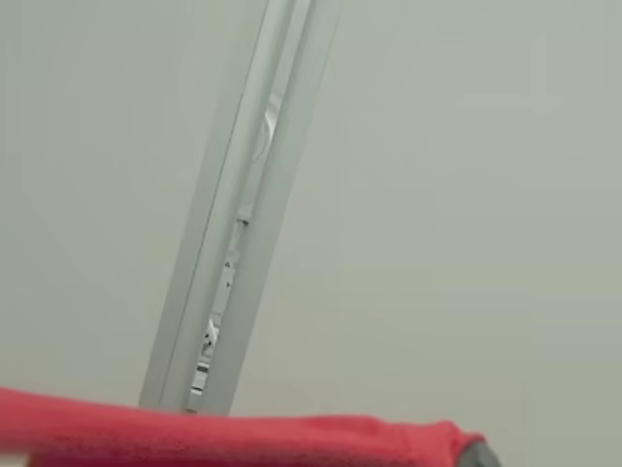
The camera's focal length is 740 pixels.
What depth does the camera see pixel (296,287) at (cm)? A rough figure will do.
64
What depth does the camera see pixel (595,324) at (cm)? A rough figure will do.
57
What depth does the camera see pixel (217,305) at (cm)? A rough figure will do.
66
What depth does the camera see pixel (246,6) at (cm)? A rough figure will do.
71
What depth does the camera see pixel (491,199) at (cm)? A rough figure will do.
62
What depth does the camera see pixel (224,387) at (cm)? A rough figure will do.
64
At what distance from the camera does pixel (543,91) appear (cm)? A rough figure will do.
62
